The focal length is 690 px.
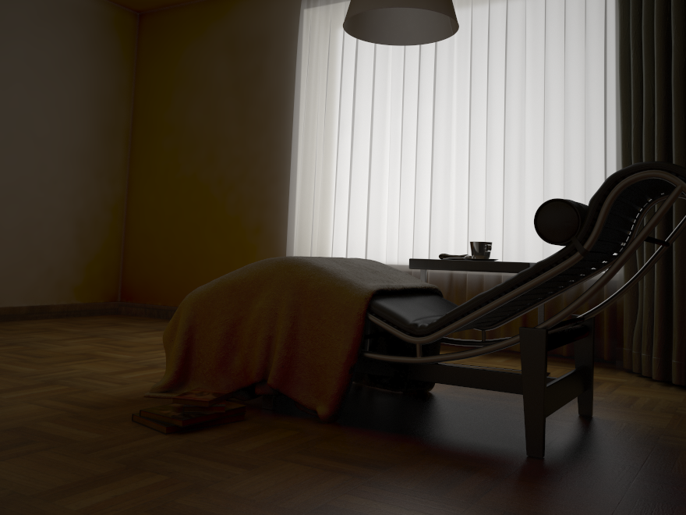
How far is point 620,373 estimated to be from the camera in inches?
134

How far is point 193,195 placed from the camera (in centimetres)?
520

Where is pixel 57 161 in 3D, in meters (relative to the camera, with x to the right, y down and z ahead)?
(-2.10, -0.70, 5.02)

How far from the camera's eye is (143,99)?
217 inches

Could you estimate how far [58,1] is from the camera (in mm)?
4941

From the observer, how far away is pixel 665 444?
2089 mm

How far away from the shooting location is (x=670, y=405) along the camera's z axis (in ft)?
8.75

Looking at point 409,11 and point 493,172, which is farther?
point 493,172

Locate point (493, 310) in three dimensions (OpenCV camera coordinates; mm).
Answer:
(470, 162, 2171)

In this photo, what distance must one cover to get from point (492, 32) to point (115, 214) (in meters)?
3.28

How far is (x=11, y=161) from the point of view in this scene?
15.5ft

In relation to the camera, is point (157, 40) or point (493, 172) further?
point (157, 40)

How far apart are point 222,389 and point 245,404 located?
19cm

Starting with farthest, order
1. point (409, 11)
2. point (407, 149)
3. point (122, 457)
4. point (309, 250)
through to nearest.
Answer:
point (309, 250)
point (407, 149)
point (409, 11)
point (122, 457)

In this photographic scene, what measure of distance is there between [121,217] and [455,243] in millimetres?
2898

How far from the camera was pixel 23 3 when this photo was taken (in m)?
4.71

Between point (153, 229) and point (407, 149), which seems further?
point (153, 229)

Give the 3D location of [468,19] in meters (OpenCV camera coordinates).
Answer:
(0.75, -1.41, 3.97)

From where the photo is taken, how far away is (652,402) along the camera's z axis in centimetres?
272

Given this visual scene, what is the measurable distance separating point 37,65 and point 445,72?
9.60 feet

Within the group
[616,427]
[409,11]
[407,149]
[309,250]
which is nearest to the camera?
[616,427]

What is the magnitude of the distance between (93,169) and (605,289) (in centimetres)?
380

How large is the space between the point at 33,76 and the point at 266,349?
3521 mm
